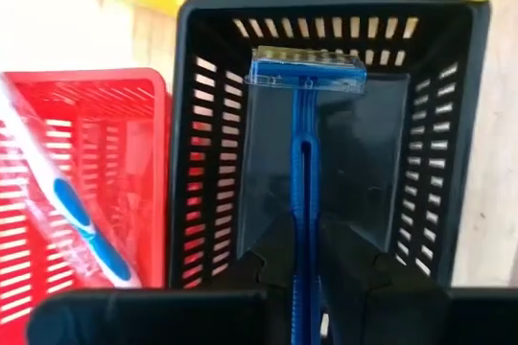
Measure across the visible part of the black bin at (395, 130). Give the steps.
Physical size ≈ 11.1 cm
Opposite edges: (172, 143), (469, 143)
Size in the image = 469 - 172 = 297 px
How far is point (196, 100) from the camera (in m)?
0.135
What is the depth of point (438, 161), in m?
0.118
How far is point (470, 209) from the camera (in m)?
0.152
